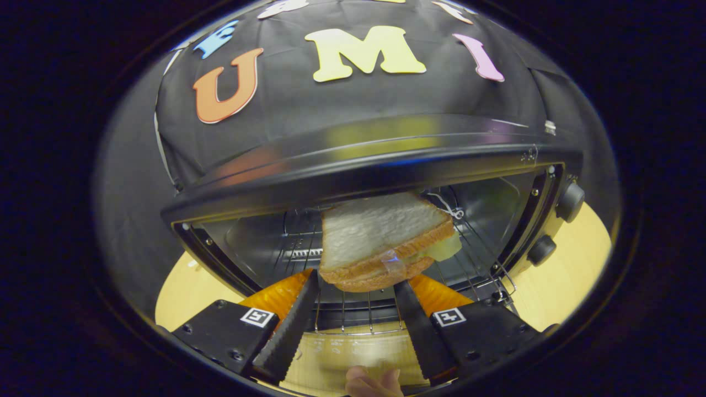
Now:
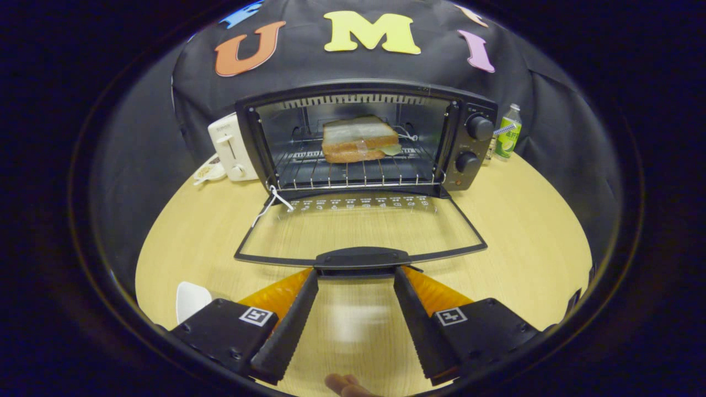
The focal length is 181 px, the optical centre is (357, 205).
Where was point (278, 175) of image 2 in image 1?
hidden
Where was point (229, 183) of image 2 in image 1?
hidden
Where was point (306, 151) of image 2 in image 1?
[308, 245]
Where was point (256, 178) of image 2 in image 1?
hidden
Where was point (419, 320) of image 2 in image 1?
on the gripper
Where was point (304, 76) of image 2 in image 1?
[296, 119]
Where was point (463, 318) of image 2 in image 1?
on the gripper
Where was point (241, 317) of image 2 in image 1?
on the gripper
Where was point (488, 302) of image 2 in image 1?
on the gripper
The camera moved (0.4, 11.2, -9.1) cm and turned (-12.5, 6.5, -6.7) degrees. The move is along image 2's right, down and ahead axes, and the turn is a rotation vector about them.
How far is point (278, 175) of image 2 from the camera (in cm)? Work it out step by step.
Same point in image 1: hidden, so can't triangulate
Estimated depth ≈ 23.9 cm
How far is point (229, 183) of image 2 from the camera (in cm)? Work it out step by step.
Same point in image 1: hidden, so can't triangulate
Estimated depth ≈ 33.7 cm
